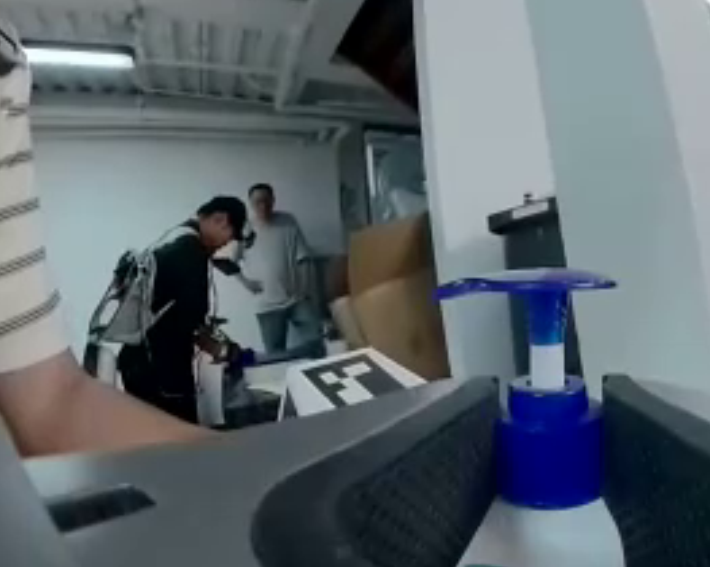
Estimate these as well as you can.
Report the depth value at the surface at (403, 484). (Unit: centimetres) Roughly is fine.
8 cm.
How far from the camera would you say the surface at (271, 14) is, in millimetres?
2307 mm.
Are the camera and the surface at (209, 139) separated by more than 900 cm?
No.
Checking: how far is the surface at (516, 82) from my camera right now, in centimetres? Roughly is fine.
138 cm.
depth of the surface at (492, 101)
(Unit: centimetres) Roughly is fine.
134 cm.
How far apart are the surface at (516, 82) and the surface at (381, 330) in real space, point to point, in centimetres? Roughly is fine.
107 cm.
